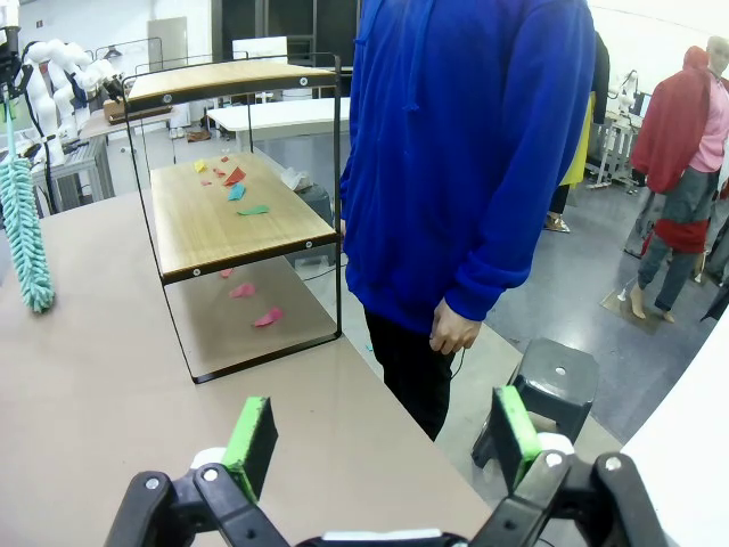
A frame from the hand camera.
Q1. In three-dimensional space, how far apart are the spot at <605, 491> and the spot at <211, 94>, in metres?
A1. 0.380 metres

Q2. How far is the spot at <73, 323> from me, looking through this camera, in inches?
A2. 21.8 inches

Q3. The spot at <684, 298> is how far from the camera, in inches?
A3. 80.4 inches

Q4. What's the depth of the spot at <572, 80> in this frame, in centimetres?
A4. 43.3 centimetres

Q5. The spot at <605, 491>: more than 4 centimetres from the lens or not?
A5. yes

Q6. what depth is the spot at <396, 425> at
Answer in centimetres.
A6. 44.4 centimetres

